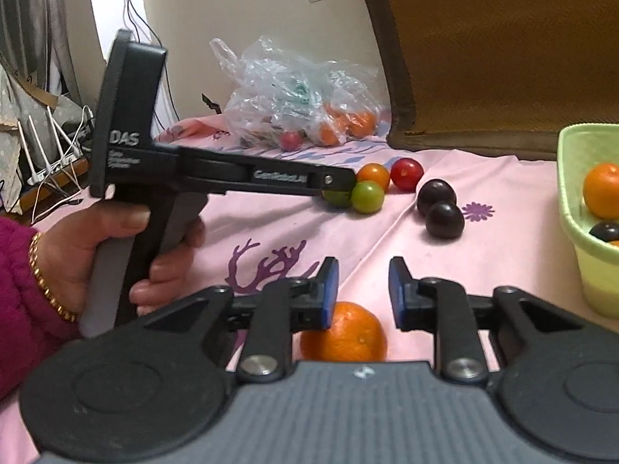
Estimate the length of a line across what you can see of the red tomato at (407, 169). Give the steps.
Physical size ≈ 2.8 cm
Edges: (398, 187), (413, 159)
Size in the image = √((413 − 398)² + (187 − 159)²) = 32 px
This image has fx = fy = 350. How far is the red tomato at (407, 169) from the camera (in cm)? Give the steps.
Distance = focal length × physical size / size in the image = 350 × 2.8 / 32 = 30.6 cm
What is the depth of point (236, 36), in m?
0.600
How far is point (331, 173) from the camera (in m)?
0.242
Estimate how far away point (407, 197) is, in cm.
28.8
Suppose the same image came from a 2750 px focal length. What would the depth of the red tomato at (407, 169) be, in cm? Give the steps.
Distance = focal length × physical size / size in the image = 2750 × 2.8 / 32 = 240.6 cm
